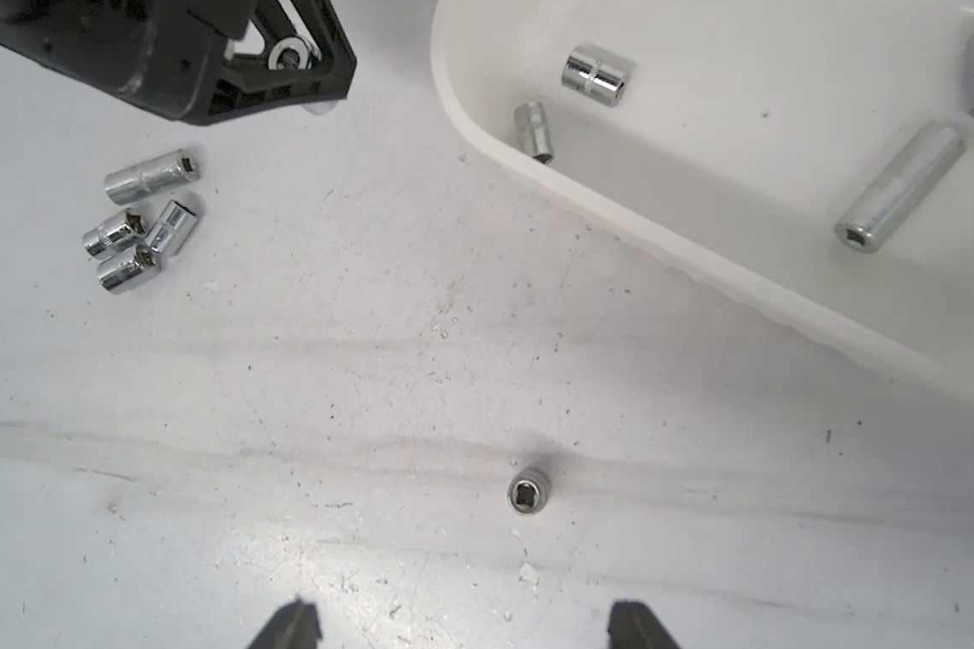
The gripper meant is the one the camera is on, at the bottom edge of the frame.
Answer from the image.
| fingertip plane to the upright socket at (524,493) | 4 inches |
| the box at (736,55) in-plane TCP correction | Right by 5 inches, up by 3 inches |
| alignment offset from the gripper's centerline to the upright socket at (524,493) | Right by 1 inch, down by 3 inches |
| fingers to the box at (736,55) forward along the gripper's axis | 8 inches |
